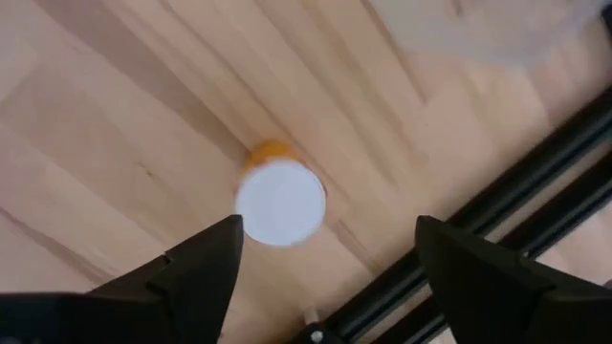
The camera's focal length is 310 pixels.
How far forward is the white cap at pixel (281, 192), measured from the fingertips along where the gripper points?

0.049 m

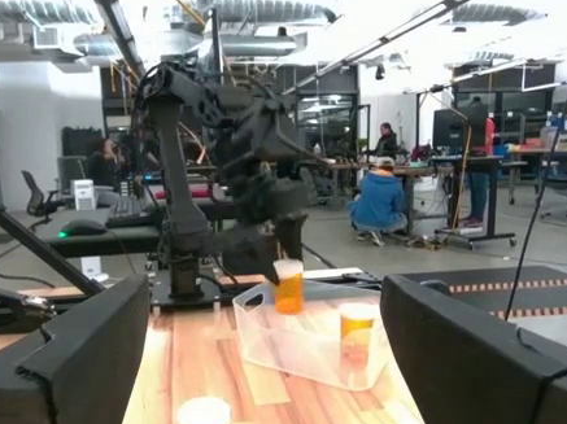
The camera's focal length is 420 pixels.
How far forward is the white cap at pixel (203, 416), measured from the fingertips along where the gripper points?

0.174 m

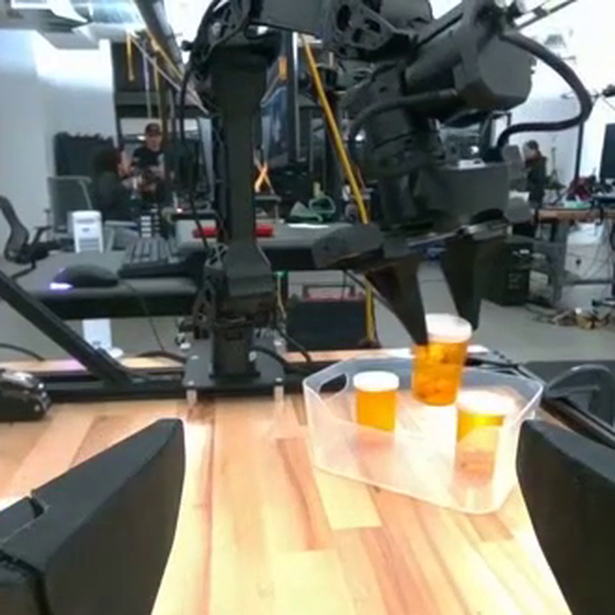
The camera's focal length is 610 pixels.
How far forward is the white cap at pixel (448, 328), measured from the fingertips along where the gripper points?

0.368 m

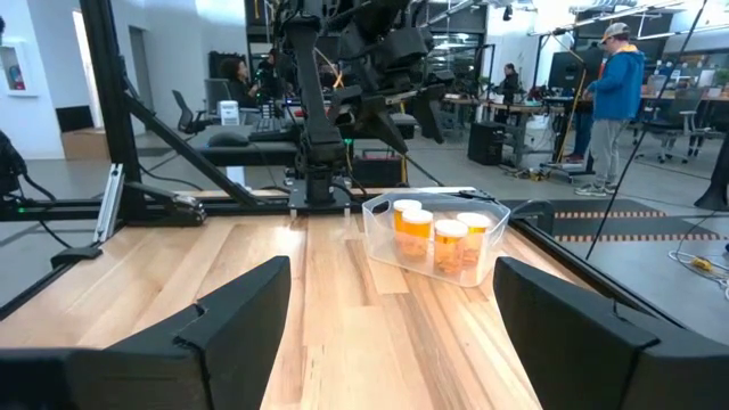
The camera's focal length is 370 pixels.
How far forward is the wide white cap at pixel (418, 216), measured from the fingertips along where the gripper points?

0.404 m

